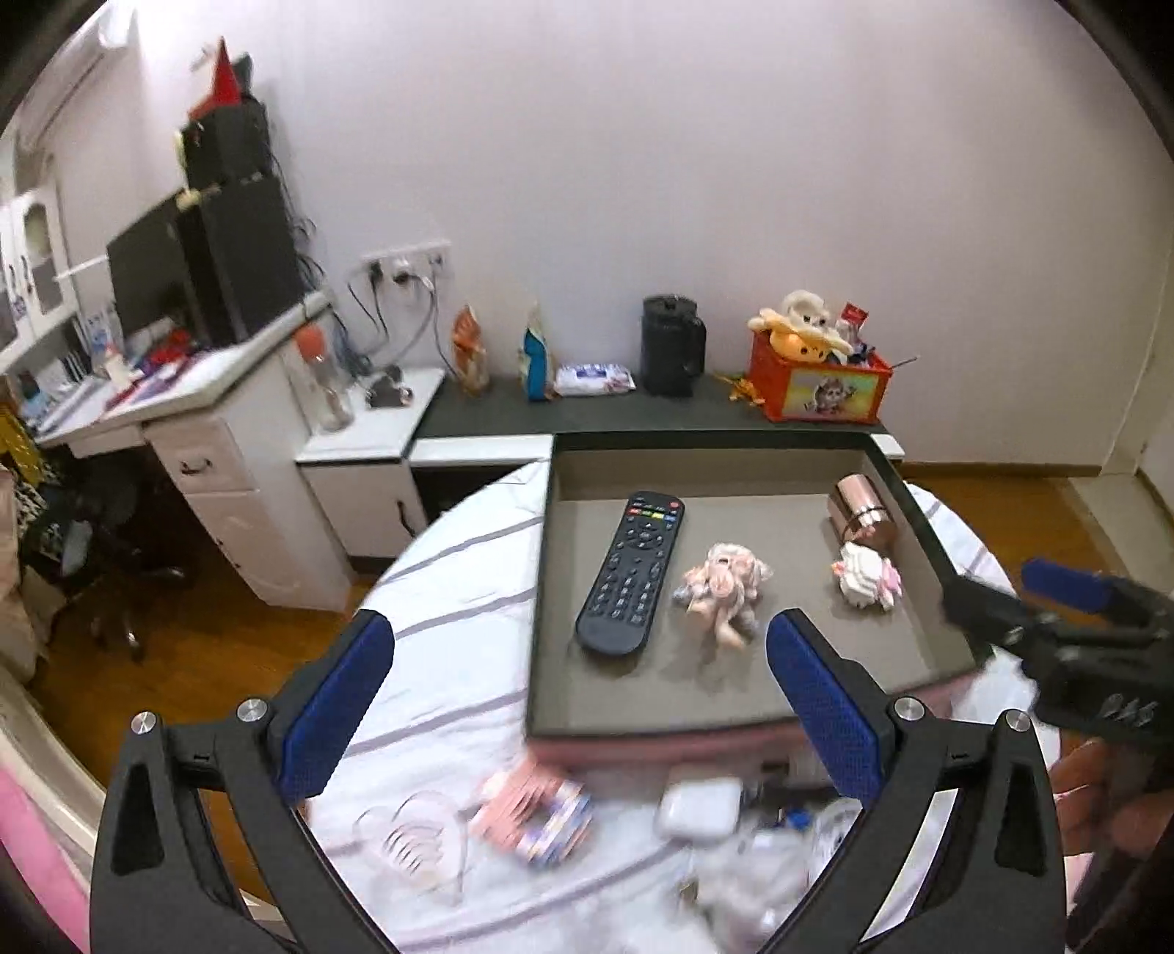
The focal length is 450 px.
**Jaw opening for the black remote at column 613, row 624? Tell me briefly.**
Looks like 4.2cm.

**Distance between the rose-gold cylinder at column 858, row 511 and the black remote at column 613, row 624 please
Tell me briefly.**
Just about 20.8cm.

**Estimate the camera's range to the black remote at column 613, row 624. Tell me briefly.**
Roughly 26.5cm.

